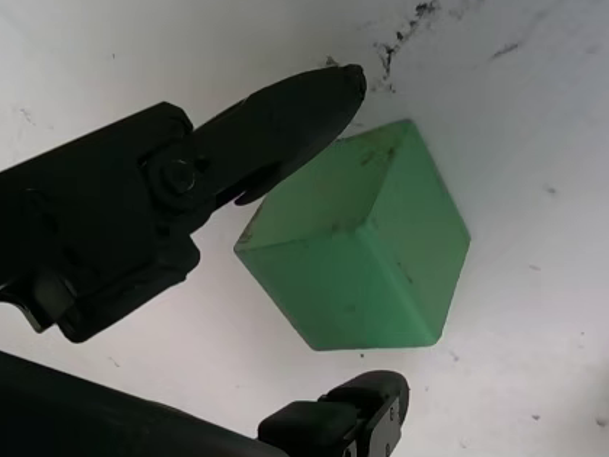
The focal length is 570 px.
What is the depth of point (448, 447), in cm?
30.8
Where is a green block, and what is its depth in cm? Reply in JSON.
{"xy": [357, 244], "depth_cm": 14.5}
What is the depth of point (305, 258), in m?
0.159
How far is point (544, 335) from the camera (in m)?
0.210
